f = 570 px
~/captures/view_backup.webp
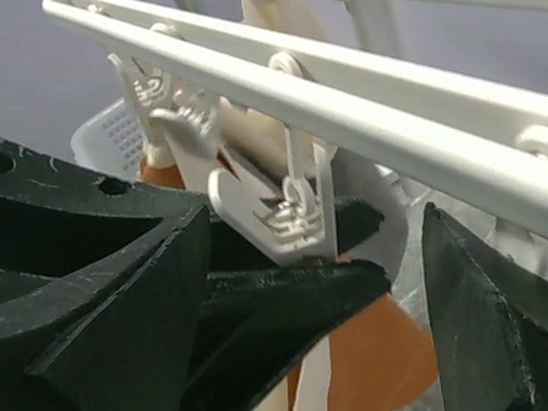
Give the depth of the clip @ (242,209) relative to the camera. 0.165 m
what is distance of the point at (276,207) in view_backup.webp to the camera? 0.170 m
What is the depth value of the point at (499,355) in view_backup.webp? 0.076 m
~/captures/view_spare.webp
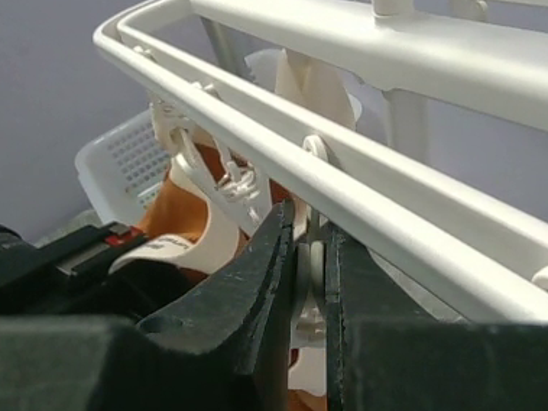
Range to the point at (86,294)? 0.257 m
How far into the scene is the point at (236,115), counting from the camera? 0.166 m
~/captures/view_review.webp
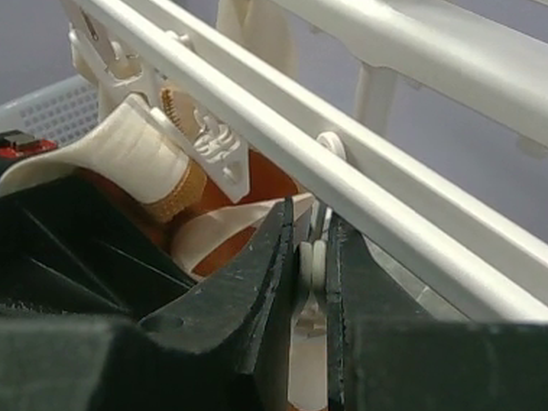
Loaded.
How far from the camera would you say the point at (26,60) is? 0.795 m
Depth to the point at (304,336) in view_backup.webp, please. 0.180 m
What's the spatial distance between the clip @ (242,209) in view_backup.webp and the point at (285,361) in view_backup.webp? 0.053 m
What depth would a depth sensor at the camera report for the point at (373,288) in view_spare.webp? 0.091 m
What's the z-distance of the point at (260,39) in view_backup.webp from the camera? 0.143 m
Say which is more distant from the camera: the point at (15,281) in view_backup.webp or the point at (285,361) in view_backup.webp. the point at (285,361) in view_backup.webp
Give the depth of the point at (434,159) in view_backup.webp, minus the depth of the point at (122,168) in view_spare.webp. -0.766 m
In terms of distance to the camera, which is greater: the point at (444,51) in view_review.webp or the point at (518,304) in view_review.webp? the point at (444,51) in view_review.webp
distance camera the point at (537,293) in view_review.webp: 0.097 m
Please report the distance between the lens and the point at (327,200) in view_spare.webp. 0.127 m
